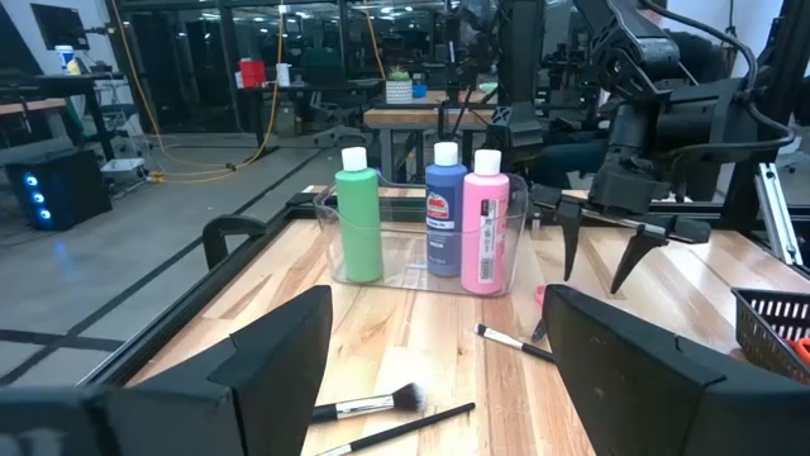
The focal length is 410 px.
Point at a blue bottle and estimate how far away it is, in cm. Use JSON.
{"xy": [446, 172], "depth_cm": 45.2}
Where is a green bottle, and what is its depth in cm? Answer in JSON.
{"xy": [358, 198], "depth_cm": 47.1}
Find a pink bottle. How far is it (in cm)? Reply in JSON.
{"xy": [485, 181], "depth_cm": 43.2}
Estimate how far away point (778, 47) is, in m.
0.538
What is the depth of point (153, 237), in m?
2.681
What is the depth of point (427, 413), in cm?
33.3
